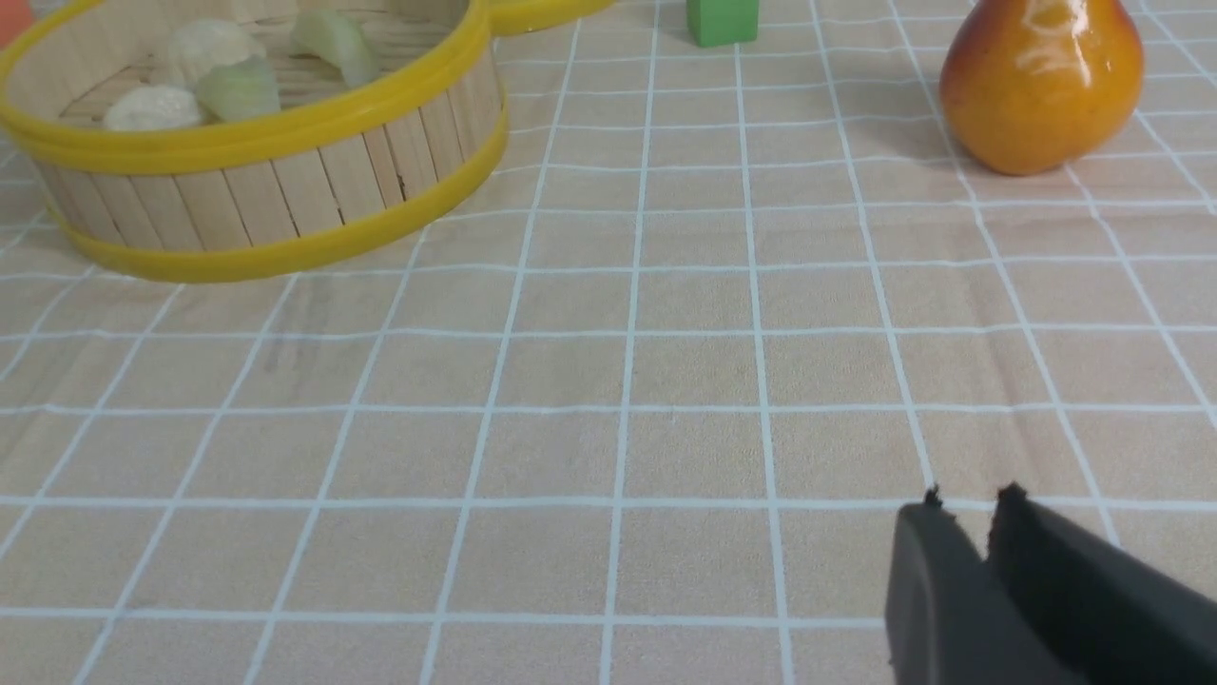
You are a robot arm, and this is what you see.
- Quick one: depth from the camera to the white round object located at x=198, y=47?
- approx. 44.0 cm
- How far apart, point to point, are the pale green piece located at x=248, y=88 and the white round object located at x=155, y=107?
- approx. 4.1 cm
